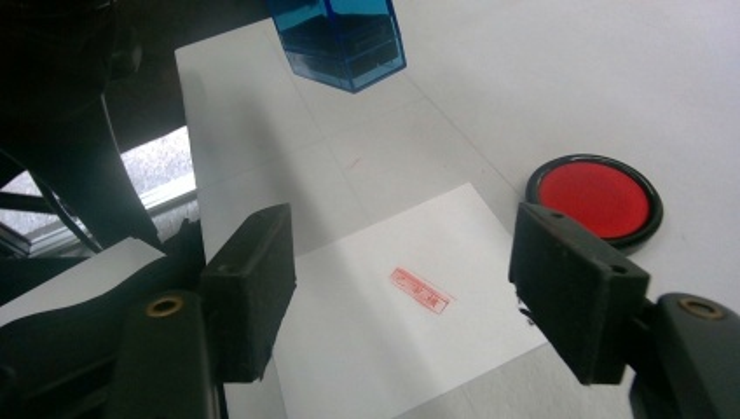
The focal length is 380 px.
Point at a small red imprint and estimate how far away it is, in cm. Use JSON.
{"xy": [414, 287], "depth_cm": 21.1}
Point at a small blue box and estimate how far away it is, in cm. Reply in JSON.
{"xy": [341, 34], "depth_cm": 10.8}
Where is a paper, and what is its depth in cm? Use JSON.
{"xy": [404, 322], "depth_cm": 19.9}
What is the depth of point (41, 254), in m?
1.16
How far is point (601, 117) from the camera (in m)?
0.27
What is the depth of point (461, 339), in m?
0.19
